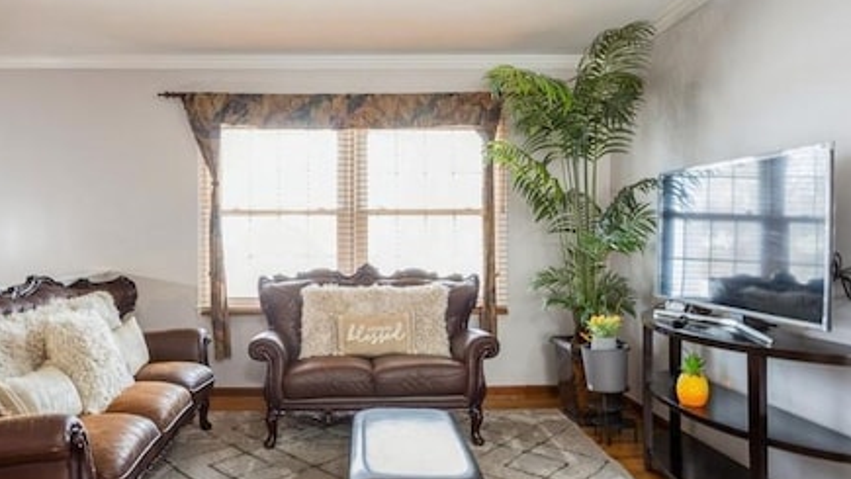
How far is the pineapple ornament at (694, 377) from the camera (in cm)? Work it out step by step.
Endpoints: (693, 351), (693, 410)
True span ≈ 27.7 cm
Span in the image = 410 - 351 = 59 px
Focal length ≈ 580 px
Depth = focal length × true span / span in the image = 580 × 27.7 / 59 = 272.3 cm
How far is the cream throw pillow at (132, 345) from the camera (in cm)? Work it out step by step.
Endpoints: (123, 320), (143, 368)
True span ≈ 31.4 cm
Span in the image = √((143 - 123)² + (368 - 320)²) = 52 px
Depth = focal length × true span / span in the image = 580 × 31.4 / 52 = 350.2 cm
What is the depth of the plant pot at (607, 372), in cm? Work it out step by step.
Endpoints: (604, 348), (604, 394)
True span ≈ 29.0 cm
Span in the image = 394 - 348 = 46 px
Depth = focal length × true span / span in the image = 580 × 29.0 / 46 = 365.7 cm
